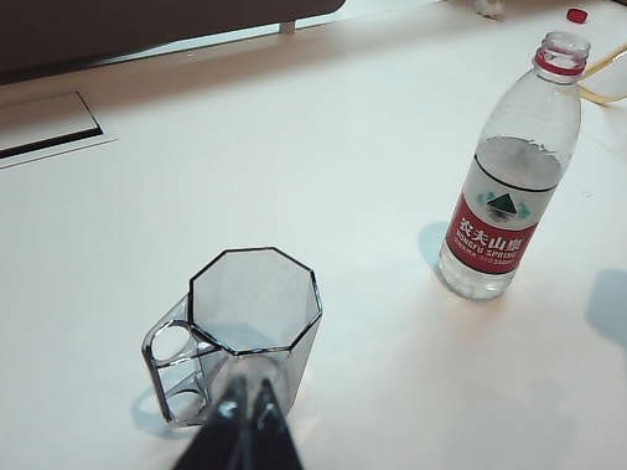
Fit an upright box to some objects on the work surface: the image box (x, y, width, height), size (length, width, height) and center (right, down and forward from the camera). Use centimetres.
- clear glass mug: [141, 247, 181, 180]; [9.9, 7.6, 10.5]; [-5.1, 7.2, 37.2] cm

